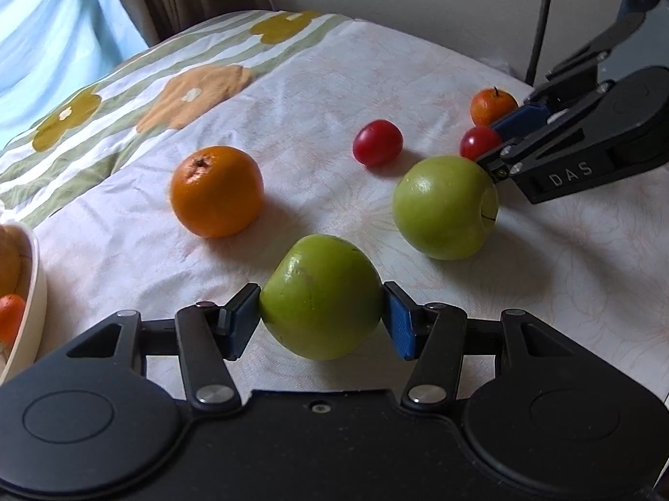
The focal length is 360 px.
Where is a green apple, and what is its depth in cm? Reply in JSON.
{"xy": [321, 296], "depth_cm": 12.0}
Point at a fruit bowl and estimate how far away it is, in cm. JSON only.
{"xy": [32, 303], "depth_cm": 17.1}
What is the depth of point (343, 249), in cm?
13.1
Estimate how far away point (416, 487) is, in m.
0.04
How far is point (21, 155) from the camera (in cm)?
77.1
